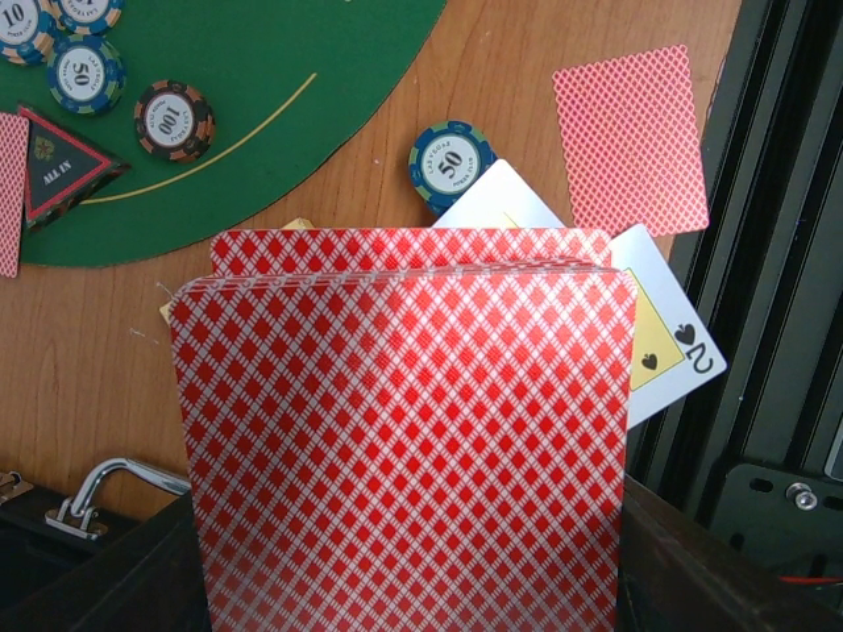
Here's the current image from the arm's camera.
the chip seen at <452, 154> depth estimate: 24.1 cm.
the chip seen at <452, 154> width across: 3.9 cm.
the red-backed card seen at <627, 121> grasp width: 6.2 cm.
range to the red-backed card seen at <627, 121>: 24.9 cm.
